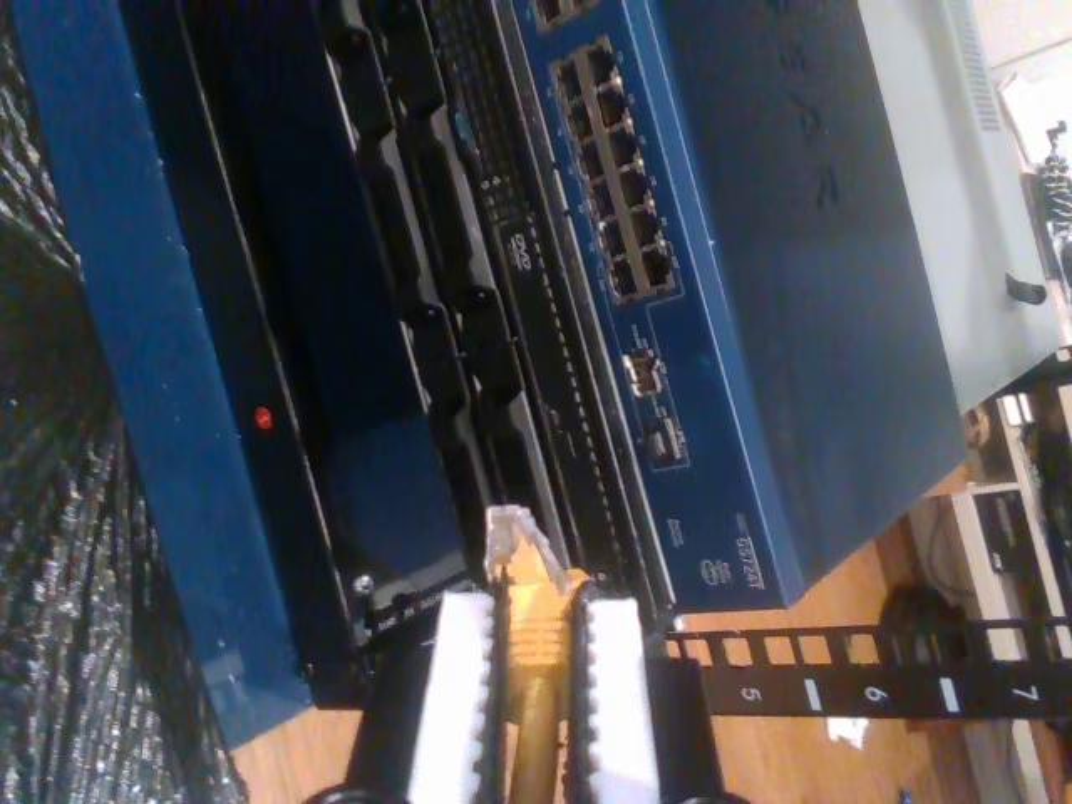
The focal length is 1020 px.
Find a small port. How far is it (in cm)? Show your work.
Pixel: (642, 364)
Edges: (638, 349), (651, 394)
Size in pixels = √((651 - 638)² + (394 - 349)²) = 47 px
Physical size ≈ 1.7 cm
Depth = focal length · physical size / size in pixels = 1020 · 1.7 / 47 = 36.9 cm
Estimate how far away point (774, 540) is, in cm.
34.5
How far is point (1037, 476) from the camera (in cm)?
271.0
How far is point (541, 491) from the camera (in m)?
0.380
